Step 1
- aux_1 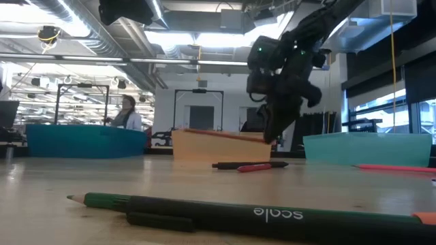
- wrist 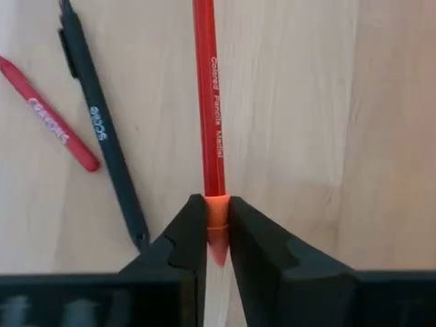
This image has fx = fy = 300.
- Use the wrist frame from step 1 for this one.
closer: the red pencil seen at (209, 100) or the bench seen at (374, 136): the red pencil
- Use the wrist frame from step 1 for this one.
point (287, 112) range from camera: 15.2 cm
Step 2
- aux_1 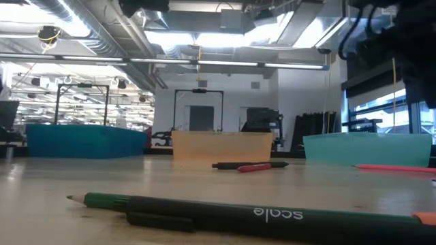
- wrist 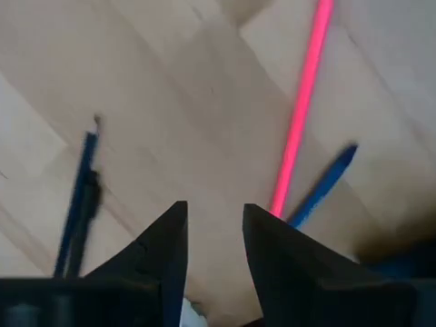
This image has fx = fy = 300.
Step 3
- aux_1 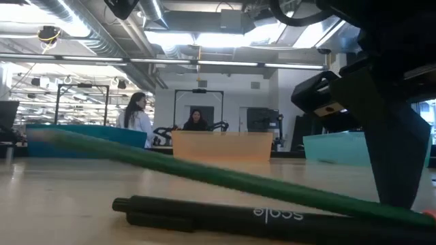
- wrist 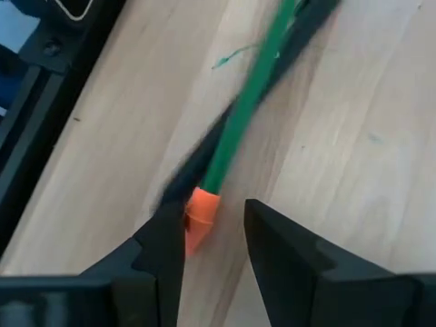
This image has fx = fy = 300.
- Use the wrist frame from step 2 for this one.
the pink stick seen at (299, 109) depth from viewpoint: 18.6 cm
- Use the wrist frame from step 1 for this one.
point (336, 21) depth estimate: 15.5 cm
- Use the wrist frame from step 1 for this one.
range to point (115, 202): 15.0 cm
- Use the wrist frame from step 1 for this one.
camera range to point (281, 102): 15.2 cm
